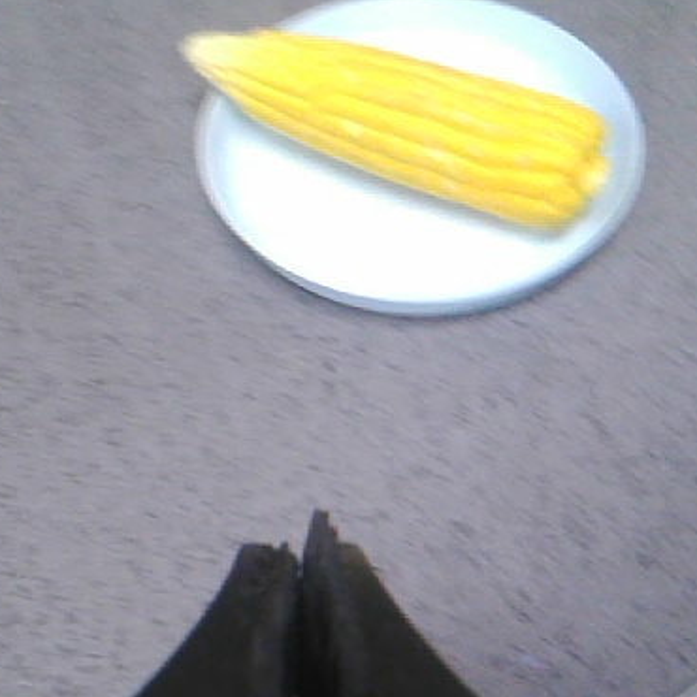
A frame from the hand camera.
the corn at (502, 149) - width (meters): 0.046
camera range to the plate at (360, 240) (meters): 0.382
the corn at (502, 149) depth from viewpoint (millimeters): 352
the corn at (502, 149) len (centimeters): 18.4
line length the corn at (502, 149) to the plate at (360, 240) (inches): 2.6
